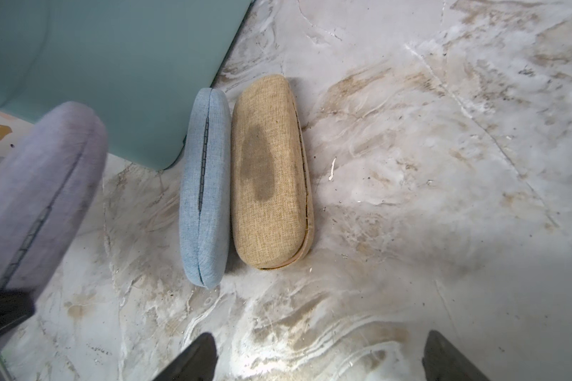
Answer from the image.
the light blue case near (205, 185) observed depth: 17.4 centimeters
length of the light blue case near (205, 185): 15.1 centimeters
